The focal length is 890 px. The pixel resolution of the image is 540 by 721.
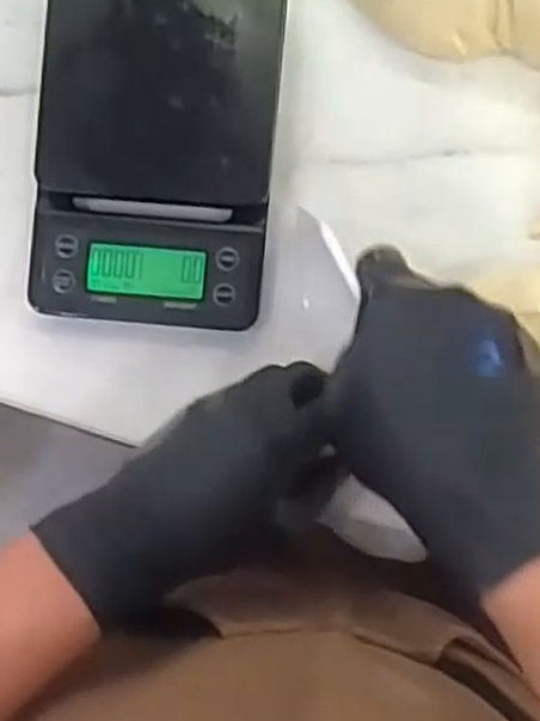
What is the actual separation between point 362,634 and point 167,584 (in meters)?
0.097

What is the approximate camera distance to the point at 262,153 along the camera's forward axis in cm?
49.2

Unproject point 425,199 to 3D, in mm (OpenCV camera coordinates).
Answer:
(89, -92, 522)

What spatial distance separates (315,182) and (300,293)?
6.4 centimetres

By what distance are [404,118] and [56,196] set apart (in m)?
0.203

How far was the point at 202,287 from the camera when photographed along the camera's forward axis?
49.9 cm

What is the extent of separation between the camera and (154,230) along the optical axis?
505mm

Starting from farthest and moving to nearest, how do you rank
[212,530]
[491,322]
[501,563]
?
[212,530]
[491,322]
[501,563]

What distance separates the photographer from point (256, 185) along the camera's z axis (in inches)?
19.38

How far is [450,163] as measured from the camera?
52.3 cm

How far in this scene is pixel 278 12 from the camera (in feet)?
1.636

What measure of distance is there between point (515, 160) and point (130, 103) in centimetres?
21.6

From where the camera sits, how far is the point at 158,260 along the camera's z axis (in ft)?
1.647

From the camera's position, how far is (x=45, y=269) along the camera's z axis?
50.2cm

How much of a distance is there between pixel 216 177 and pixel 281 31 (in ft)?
0.280

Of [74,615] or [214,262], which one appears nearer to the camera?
[74,615]

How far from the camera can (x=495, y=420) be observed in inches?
14.05

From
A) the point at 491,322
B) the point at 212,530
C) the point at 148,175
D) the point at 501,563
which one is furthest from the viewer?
the point at 148,175

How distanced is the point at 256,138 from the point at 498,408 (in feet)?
0.709

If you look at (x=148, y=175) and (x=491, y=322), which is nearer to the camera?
(x=491, y=322)

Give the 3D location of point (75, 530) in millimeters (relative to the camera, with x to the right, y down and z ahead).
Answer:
(-92, 80, 414)

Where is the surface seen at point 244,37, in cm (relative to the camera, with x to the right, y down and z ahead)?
(-1.4, -17.2, 49.6)

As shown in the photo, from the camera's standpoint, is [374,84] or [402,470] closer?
[402,470]
